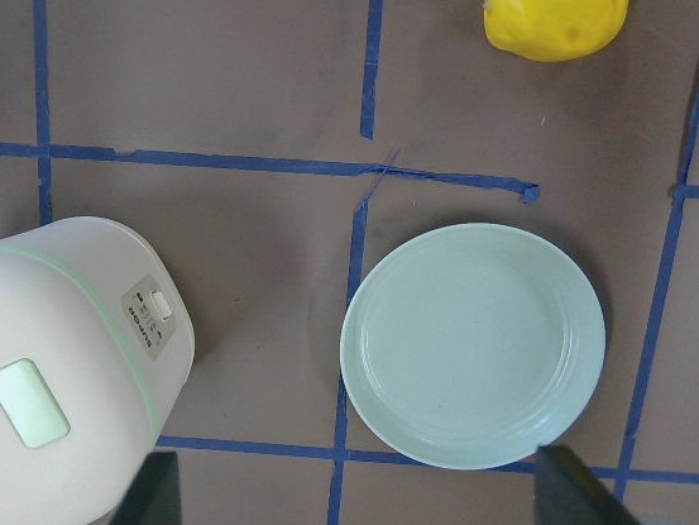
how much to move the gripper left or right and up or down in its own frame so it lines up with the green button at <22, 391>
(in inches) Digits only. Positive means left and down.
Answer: [+6.1, +0.9]
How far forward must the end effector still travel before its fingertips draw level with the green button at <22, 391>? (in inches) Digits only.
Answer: 5.0
